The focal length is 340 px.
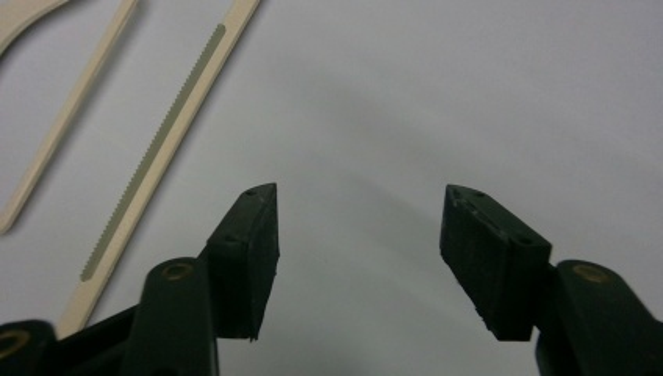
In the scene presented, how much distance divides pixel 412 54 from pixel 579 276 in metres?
0.154

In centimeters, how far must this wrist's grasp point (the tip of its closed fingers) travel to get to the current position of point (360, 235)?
6.9

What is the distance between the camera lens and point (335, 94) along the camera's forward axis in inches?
7.38

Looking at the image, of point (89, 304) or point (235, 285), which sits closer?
point (235, 285)

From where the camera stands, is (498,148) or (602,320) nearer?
(602,320)

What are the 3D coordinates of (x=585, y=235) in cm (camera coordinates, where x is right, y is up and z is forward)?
(13.4, -2.5, 17.8)

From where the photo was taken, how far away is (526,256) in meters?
0.070

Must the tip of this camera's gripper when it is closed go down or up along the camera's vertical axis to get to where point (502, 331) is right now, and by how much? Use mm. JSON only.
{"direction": "down", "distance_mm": 25}

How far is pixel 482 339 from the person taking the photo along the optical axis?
17.2 cm

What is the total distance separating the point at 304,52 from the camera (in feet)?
0.624

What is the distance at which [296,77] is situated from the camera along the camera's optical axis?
188 millimetres

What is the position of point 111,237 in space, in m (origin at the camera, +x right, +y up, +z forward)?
(-0.115, -0.026, 0.177)

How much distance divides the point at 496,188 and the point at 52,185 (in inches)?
9.38

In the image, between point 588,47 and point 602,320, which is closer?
point 602,320

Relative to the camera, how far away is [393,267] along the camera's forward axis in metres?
0.177

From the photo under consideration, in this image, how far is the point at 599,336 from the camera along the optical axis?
5.3cm

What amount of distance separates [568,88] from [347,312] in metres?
0.172

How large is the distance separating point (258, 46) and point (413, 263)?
146 millimetres

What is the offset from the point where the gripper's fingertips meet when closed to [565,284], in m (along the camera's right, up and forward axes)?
(0.036, -0.012, -0.048)

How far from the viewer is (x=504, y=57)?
190mm

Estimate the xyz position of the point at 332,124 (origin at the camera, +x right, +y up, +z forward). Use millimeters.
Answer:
(1, 34, 186)

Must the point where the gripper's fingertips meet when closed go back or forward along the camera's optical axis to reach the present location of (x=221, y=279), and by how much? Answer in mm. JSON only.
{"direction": "back", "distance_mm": 43}

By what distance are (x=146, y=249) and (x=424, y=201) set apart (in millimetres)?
149

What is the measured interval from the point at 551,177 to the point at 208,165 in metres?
0.184

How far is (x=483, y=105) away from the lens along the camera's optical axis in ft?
0.612
